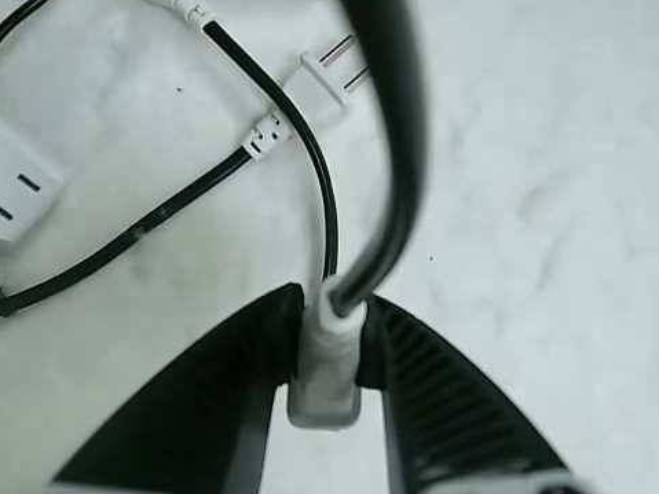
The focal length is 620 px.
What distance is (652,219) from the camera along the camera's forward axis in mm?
205

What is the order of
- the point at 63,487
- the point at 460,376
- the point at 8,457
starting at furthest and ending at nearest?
the point at 8,457, the point at 460,376, the point at 63,487

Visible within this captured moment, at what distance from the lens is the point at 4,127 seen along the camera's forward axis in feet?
0.69

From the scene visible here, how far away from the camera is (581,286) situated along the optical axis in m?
0.20

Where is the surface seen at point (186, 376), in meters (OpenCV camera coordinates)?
(-0.024, 0.022, 0.107)

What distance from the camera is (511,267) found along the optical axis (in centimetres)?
20.4

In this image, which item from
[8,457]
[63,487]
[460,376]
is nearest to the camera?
[63,487]

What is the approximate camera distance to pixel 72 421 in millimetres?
202

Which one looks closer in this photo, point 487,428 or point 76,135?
point 487,428

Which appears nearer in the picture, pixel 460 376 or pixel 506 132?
pixel 460 376

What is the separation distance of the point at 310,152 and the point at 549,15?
10.0 centimetres

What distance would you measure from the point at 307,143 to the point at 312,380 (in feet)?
0.31

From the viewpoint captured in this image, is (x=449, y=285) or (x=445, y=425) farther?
(x=449, y=285)

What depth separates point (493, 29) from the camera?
0.22 metres

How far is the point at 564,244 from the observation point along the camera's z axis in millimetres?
204

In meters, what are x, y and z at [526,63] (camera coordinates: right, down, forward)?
(0.069, -0.064, 0.215)

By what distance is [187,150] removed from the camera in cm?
21.4

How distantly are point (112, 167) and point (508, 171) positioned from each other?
5.31 inches

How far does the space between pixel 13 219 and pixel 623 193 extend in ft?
0.66

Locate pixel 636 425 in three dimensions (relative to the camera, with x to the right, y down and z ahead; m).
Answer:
(0.095, 0.055, 0.194)

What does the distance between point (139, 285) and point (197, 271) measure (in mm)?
19

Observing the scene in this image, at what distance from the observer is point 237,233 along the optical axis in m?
0.21

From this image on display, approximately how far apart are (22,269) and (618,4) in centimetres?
22.4
